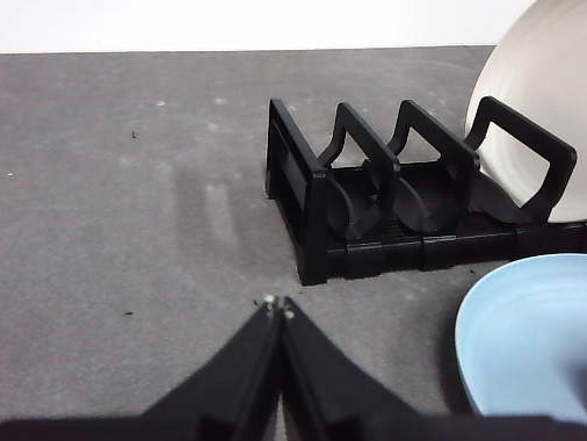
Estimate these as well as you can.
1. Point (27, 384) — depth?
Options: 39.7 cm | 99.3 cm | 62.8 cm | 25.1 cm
25.1 cm
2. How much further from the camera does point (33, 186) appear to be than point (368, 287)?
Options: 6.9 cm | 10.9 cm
6.9 cm
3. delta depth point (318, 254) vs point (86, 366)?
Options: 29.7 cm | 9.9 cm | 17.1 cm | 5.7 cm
5.7 cm
